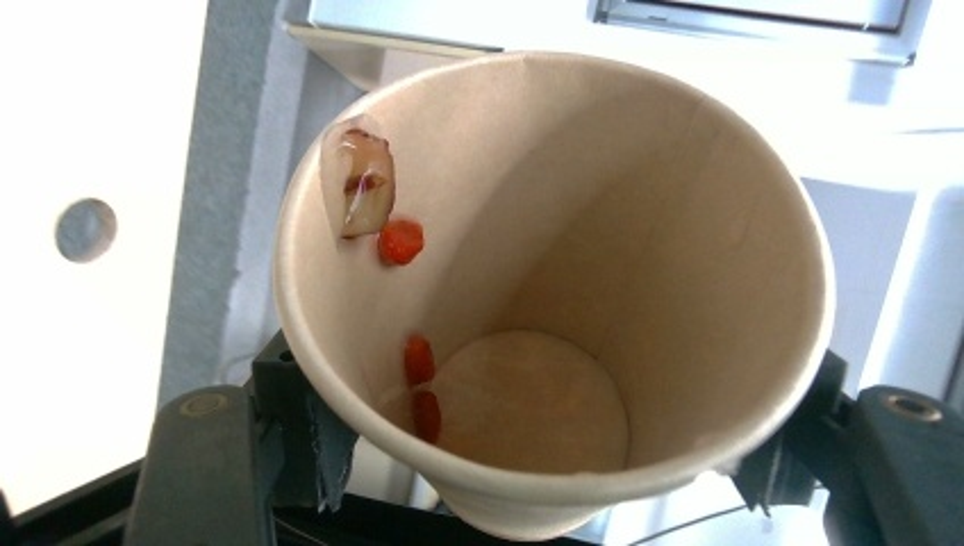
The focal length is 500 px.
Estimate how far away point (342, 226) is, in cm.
8.6
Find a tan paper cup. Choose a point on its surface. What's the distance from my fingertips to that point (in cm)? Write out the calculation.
Where the fingertips would meet: pixel (519, 301), depth: about 11.2 cm
Tan paper cup: pixel (615, 290), depth: about 14.0 cm
Ahead = object depth - fingertip depth = 14.0 - 11.2 = 2.8 cm
Right of the fingertips: about 2.9 cm
Down from the fingertips: about -0.2 cm
Straight-line distance = sqrt(ahead^2 + right^2 + down^2) = sqrt(2.8^2 + 2.9^2 + (-0.2)^2) = 4.0 cm
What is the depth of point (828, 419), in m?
0.069
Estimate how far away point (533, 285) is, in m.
0.160
